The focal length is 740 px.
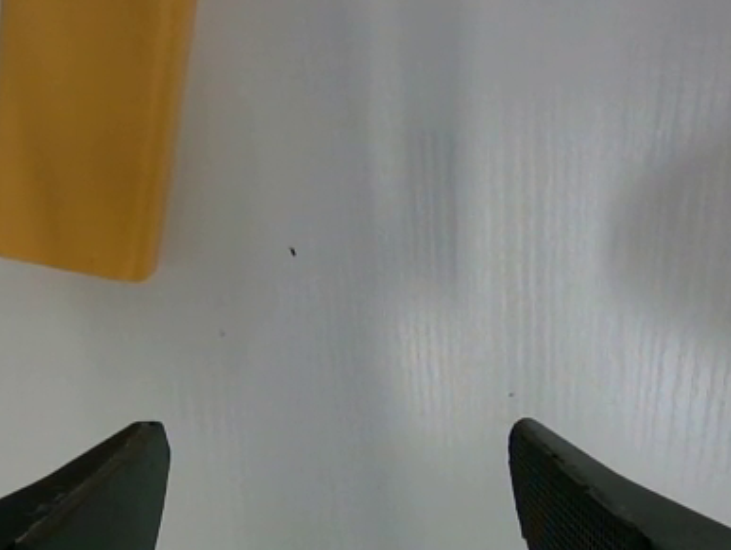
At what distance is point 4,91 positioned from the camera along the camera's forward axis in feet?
0.68

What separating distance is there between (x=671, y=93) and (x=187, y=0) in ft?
0.49

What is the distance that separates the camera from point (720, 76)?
9.44 inches

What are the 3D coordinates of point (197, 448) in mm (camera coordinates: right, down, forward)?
(-61, 63, 260)

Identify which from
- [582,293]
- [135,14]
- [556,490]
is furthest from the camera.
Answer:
[582,293]

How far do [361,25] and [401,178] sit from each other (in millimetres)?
48

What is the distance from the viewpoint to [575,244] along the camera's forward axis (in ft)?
0.82

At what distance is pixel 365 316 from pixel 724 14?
0.472ft

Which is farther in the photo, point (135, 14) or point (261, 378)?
point (261, 378)

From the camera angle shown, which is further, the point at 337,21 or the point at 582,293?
the point at 582,293

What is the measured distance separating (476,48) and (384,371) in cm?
10.8

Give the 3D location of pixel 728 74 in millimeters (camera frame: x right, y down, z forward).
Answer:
(112, -62, 240)

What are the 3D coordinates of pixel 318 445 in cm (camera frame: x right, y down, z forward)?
(-1.7, 6.1, 26.1)

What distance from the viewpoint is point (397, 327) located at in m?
0.25

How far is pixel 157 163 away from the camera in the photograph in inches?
8.59

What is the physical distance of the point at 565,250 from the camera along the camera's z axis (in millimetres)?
249

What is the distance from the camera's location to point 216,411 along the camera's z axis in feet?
0.84

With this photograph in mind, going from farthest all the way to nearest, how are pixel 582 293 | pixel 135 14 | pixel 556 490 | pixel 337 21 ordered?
pixel 582 293, pixel 337 21, pixel 135 14, pixel 556 490

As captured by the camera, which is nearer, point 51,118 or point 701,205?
point 51,118

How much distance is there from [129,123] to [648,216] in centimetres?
16.6

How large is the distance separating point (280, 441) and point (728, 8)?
200mm

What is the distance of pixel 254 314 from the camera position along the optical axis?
25.0 centimetres

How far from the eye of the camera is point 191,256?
0.803 feet
